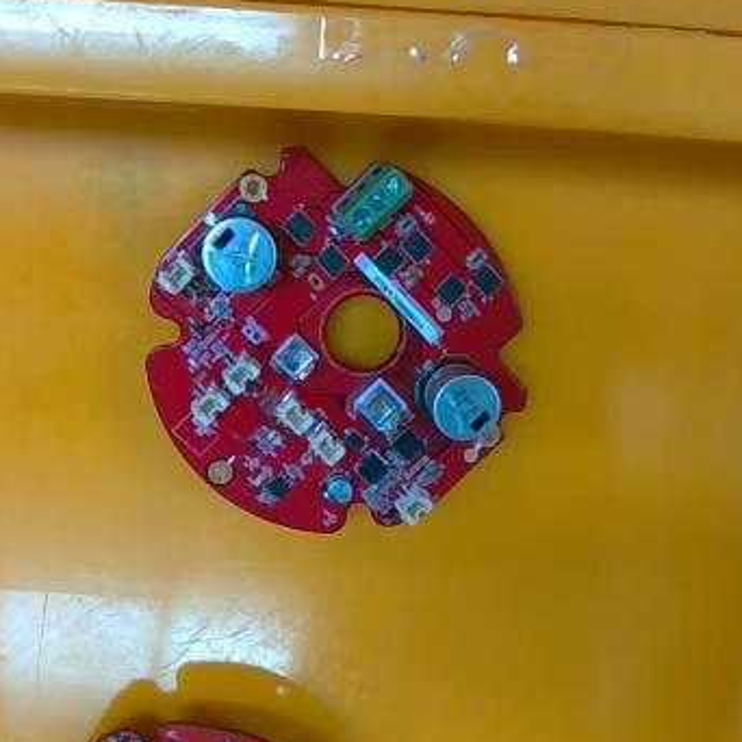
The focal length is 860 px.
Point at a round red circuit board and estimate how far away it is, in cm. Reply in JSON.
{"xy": [259, 395], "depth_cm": 21.1}
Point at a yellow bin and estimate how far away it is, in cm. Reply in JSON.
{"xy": [677, 96], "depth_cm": 13.5}
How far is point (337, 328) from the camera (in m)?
0.213
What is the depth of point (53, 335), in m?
0.218
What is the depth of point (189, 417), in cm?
21.2
